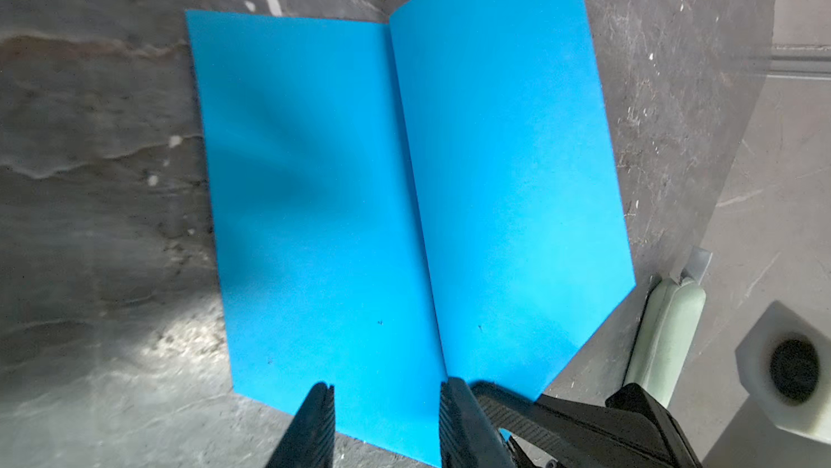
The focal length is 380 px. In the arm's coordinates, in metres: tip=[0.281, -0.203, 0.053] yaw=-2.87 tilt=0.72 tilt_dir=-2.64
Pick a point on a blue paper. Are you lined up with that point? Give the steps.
Blue paper: at (492, 120)
Going straight down, the gripper lands at: (306, 328)
Gap right in the image ≈ 0.044 m
Gap up in the image ≈ 0.062 m
Image right, in the arm's axes = (cos(yaw), sin(yaw)) = (cos(-2.87), sin(-2.87)) = (-0.963, -0.268)
Image up, in the arm's axes = (-sin(yaw), cos(yaw)) = (0.268, -0.963)
Move = gap right × image right + gap up × image up = 0.044 × (-0.963, -0.268) + 0.062 × (0.268, -0.963) = (-0.026, -0.071) m
Target = tip + move = (0.281, -0.203) + (-0.026, -0.071) = (0.255, -0.274) m
Length of the move = √((-0.026)² + (-0.071)²) = 0.076 m
Lined up (within 0.02 m)? 0.076 ≥ 0.02, so no
